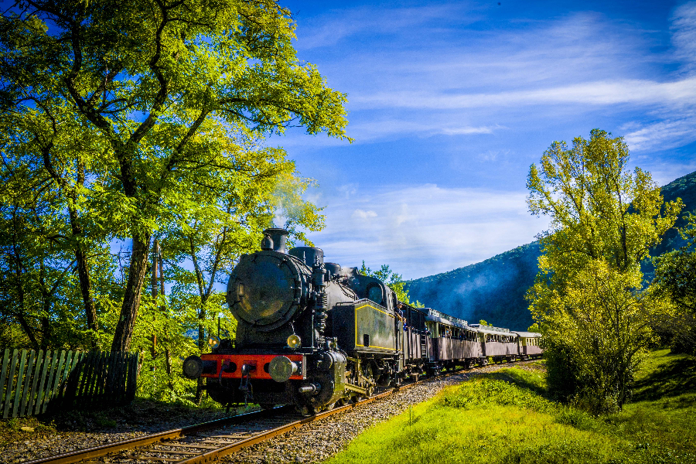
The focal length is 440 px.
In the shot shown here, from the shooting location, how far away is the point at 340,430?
751 cm

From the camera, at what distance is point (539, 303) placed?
74.4 feet

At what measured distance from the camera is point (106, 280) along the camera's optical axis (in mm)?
13156

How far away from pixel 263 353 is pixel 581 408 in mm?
10995

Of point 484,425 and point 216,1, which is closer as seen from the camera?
point 484,425

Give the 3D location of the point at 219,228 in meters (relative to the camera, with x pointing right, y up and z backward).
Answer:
(-3.96, 0.11, -13.52)

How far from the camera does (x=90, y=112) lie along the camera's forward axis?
35.5 feet

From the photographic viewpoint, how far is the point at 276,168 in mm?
15422

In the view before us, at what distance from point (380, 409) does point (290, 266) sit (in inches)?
156

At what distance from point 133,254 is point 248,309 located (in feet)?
13.1

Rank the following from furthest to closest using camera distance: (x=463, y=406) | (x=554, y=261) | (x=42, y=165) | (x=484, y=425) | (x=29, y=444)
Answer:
(x=554, y=261) → (x=42, y=165) → (x=463, y=406) → (x=484, y=425) → (x=29, y=444)

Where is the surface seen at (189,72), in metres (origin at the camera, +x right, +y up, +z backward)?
(-3.89, 3.92, -10.80)

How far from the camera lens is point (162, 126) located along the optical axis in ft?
38.6

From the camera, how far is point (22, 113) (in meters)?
11.1

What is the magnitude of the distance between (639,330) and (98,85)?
17881mm

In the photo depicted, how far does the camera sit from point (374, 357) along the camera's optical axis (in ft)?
37.7

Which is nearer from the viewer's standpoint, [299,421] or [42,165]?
[299,421]

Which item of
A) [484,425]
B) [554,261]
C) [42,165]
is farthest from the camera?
[554,261]

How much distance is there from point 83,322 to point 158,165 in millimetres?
5330

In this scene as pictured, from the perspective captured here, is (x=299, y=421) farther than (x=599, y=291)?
No

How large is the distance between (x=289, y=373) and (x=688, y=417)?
1370 cm

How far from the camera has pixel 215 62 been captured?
1125cm

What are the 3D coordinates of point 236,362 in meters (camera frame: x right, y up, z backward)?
(-2.09, -2.44, -8.23)
